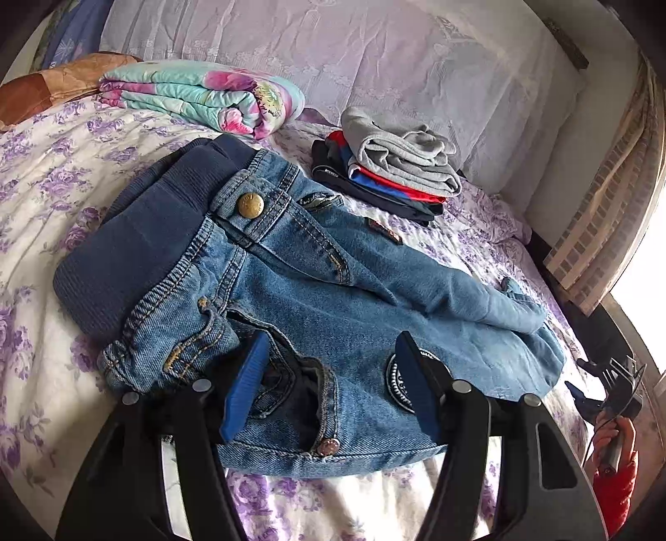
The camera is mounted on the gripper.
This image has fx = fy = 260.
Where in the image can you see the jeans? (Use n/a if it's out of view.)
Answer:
(333, 291)
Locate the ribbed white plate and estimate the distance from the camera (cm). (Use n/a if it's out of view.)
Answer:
n/a
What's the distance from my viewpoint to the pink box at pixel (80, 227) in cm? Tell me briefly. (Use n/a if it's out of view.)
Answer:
n/a
